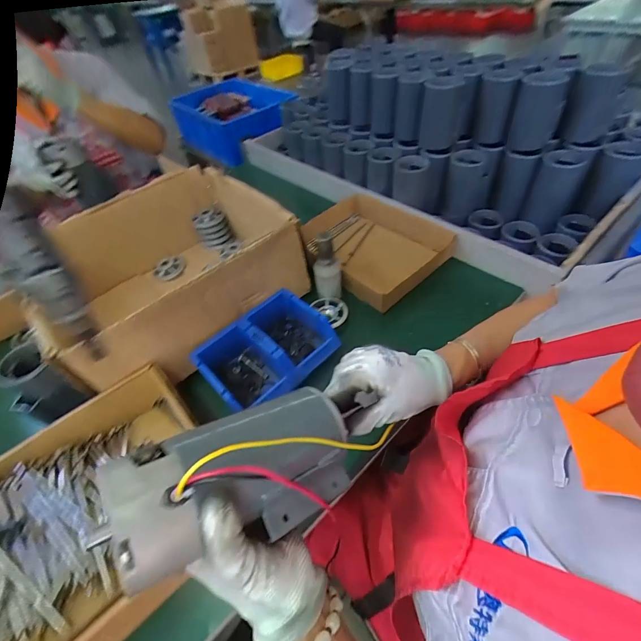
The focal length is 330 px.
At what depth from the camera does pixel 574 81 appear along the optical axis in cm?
73.2

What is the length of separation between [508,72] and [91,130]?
1087mm

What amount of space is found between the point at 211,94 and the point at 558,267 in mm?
1546

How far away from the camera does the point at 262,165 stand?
1103mm

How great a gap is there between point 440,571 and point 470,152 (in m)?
0.838

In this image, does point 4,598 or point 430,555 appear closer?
point 430,555

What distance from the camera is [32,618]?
348mm

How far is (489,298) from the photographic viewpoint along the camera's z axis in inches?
25.81

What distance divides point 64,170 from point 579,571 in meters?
1.077

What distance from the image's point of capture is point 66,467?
0.452 m

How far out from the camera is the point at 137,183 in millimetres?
1013

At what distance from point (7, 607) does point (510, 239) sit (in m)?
0.988

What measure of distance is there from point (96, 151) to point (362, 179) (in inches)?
27.56

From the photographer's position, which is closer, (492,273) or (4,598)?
(4,598)

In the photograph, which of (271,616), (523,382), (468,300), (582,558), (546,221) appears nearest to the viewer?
(582,558)

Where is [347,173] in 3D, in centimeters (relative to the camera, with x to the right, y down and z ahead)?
(7.0, -37.8, 85.3)

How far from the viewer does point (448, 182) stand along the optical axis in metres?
0.792

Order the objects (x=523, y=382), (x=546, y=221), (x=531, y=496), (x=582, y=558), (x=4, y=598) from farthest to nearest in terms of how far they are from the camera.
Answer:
(x=546, y=221) → (x=4, y=598) → (x=523, y=382) → (x=531, y=496) → (x=582, y=558)

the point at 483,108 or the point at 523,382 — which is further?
the point at 483,108

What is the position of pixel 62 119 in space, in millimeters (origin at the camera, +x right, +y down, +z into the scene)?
(-648, -504, 833)

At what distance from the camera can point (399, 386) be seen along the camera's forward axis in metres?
0.324

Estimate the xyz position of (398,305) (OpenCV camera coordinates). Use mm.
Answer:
(159, -30, 674)

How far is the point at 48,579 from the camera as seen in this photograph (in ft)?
1.222
